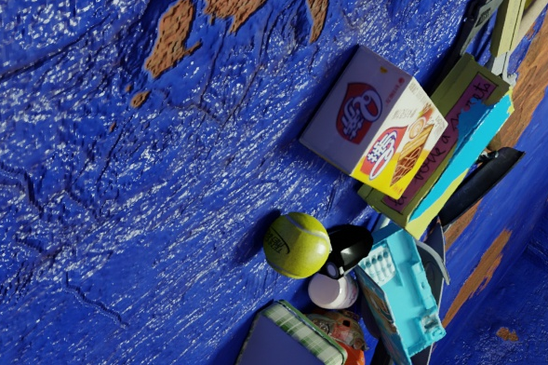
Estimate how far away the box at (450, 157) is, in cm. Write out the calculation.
Edges: (496, 74), (386, 217)
True size ~ 22.5 cm
Size in pixels = sqrt((496 - 386)**2 + (217 - 74)**2) = 180 px
Focal length ~ 850 px
Distance from the camera = focal length * true size / size in pixels = 850 * 22.5 / 180 = 106.2 cm
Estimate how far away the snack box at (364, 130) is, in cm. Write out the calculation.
Edges: (410, 74), (344, 173)
True size ~ 12.3 cm
Size in pixels = sqrt((410 - 344)**2 + (173 - 74)**2) = 119 px
Distance from the camera = focal length * true size / size in pixels = 850 * 12.3 / 119 = 87.9 cm
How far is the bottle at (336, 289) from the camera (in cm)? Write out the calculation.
Edges: (307, 291), (359, 291)
True size ~ 7.0 cm
Size in pixels = 359 - 307 = 52 px
Distance from the camera = focal length * true size / size in pixels = 850 * 7.0 / 52 = 114.4 cm
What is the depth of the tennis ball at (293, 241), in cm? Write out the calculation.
Edges: (262, 245), (331, 245)
True size ~ 6.9 cm
Size in pixels = 331 - 262 = 69 px
Distance from the camera = focal length * true size / size in pixels = 850 * 6.9 / 69 = 85.0 cm
